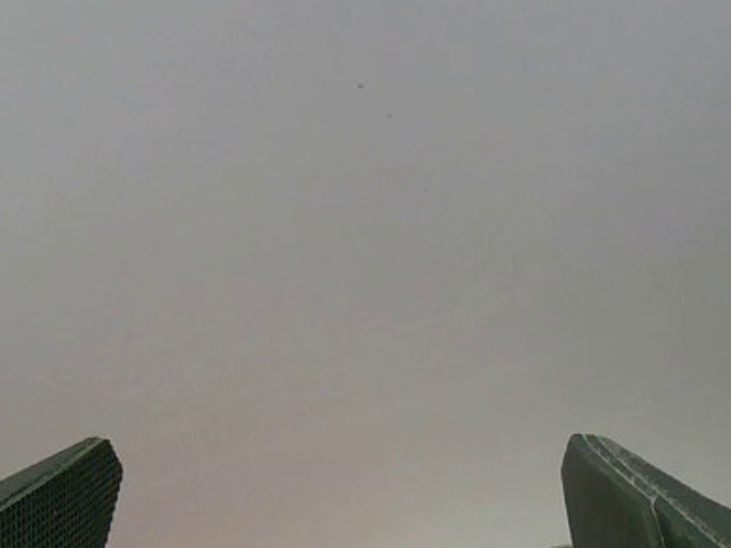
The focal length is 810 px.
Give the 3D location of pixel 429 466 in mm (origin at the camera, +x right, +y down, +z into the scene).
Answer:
(55, 167, 687)

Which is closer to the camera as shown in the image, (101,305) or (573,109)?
(101,305)

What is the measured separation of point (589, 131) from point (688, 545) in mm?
610

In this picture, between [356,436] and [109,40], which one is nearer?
[109,40]

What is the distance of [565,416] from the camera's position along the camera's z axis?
705 mm

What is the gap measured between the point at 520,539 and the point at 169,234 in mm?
410

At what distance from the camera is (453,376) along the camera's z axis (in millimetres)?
677

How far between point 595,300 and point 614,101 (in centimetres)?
16.3

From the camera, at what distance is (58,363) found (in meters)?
0.612

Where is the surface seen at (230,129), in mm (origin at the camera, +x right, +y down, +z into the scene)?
(-99, -104, 609)

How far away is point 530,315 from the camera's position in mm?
682

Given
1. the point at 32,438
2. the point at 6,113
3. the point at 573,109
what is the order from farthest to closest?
the point at 573,109, the point at 32,438, the point at 6,113

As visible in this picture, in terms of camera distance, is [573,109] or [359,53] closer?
[359,53]

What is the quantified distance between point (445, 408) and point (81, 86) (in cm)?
37.6

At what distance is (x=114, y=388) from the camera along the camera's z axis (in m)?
0.623

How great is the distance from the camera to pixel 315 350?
0.649 meters

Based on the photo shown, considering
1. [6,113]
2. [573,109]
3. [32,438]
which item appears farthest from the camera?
[573,109]

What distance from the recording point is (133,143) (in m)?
0.597

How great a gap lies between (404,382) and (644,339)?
0.719 feet

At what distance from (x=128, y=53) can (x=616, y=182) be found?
39.4 cm

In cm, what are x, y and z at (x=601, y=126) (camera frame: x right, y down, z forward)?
(19.1, -11.8, 66.7)

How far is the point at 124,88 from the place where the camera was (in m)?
0.590

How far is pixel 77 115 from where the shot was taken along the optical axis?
58.7 centimetres
